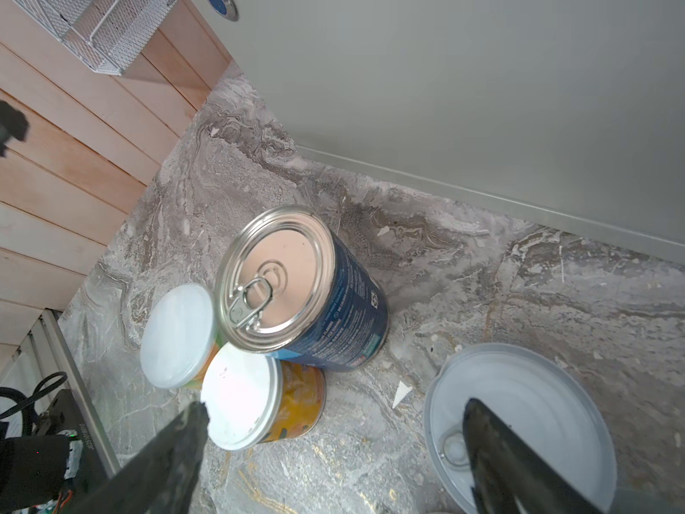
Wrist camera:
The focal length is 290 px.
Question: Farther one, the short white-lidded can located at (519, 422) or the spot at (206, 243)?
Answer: the spot at (206, 243)

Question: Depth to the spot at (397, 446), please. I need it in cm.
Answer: 20.7 centimetres

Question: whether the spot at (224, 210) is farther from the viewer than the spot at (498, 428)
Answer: yes

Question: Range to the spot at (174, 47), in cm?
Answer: 53.7 centimetres

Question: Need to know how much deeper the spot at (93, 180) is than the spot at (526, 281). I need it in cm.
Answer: 29.5 centimetres

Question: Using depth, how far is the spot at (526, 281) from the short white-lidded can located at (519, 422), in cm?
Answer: 10.5 centimetres

